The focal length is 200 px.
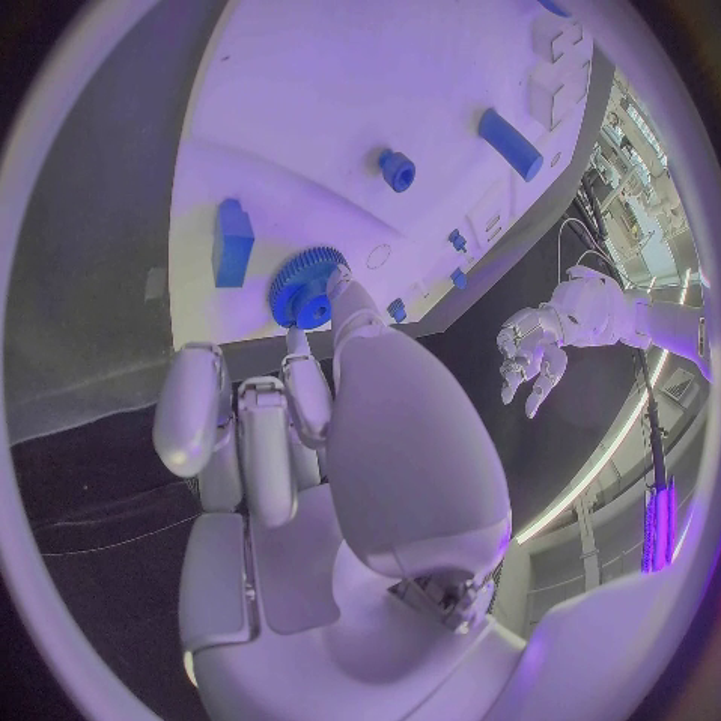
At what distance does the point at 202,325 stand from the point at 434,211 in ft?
0.60

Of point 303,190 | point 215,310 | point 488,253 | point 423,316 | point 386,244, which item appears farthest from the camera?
point 423,316

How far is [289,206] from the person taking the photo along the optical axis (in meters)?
0.09

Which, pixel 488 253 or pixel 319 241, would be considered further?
pixel 488 253

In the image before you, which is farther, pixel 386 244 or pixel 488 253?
pixel 488 253

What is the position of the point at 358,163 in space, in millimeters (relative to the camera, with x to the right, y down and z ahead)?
(0, -73, 77)

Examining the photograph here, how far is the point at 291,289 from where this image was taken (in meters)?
0.12

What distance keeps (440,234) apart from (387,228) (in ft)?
0.25

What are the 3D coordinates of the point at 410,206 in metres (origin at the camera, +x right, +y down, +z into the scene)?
(0.034, -0.084, 0.121)

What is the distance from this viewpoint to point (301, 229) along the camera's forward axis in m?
0.10

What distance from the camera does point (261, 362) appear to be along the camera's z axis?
0.20 metres

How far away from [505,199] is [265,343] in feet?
0.96

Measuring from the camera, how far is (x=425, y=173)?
0.327ft

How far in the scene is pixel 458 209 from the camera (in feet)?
0.51

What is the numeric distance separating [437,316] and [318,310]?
0.41 meters

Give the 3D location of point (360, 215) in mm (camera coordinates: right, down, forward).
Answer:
(0, -73, 116)

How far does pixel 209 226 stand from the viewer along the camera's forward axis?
2.61 inches

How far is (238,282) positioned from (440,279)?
0.28m

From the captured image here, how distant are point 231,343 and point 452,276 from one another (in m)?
0.30

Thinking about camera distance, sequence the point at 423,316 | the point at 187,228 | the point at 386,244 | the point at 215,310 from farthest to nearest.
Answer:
the point at 423,316 → the point at 386,244 → the point at 215,310 → the point at 187,228

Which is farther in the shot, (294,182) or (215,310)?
(215,310)

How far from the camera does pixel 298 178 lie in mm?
76

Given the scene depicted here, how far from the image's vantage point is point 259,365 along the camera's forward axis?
0.20m
